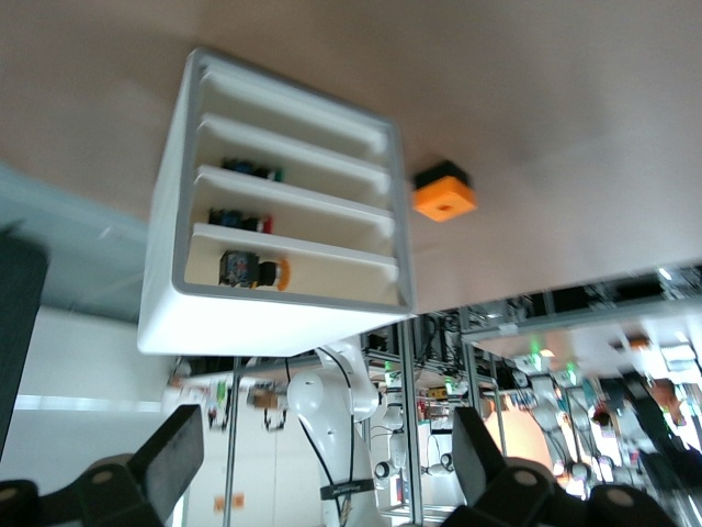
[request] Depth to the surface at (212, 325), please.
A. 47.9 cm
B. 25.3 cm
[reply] A
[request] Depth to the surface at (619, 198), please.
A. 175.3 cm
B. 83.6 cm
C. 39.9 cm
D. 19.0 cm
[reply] B
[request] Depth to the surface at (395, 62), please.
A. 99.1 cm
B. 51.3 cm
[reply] B
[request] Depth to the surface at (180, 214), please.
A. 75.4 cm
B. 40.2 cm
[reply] B
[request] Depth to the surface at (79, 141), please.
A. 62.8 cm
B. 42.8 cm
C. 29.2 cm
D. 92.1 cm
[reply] A
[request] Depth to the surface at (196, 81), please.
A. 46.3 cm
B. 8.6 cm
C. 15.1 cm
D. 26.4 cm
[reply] A
